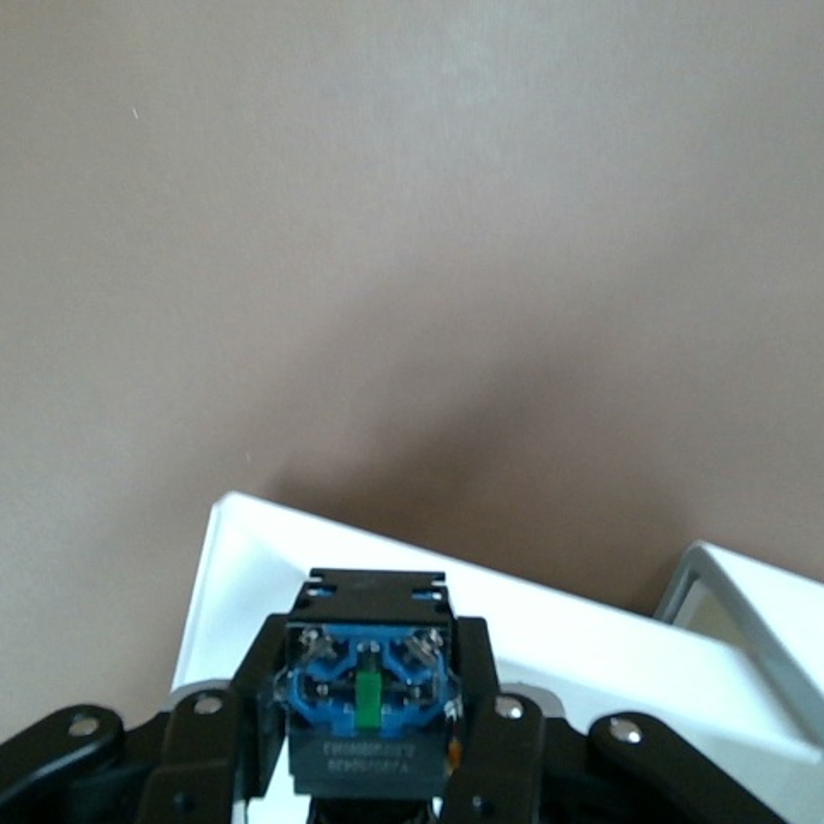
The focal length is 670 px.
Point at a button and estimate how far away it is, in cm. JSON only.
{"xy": [366, 689], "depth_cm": 13.5}
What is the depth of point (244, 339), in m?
0.322
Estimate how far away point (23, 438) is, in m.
0.342
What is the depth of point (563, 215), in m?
0.300
